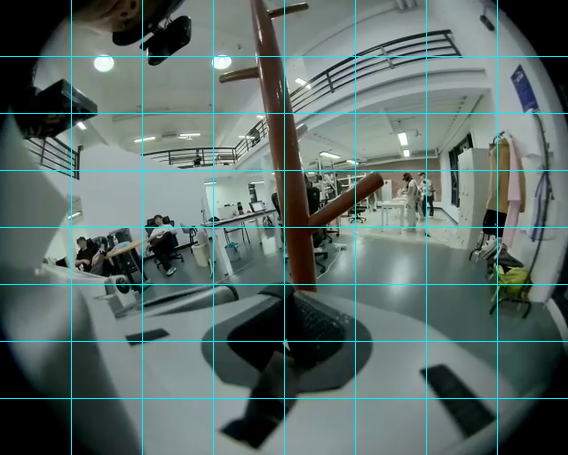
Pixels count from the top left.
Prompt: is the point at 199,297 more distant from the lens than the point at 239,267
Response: no

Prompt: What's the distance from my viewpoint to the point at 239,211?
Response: Roughly 2.37 m.

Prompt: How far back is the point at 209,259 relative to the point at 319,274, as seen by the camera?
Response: Around 0.70 m deeper.

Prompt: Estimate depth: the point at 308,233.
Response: I'd say 0.14 m.

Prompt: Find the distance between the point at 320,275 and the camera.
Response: The depth is 1.57 m.

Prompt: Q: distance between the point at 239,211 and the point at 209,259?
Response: ~1.08 m

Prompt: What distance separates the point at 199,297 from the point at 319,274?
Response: 1.66 m or so.

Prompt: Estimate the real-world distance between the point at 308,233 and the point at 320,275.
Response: The distance is about 1.60 m.

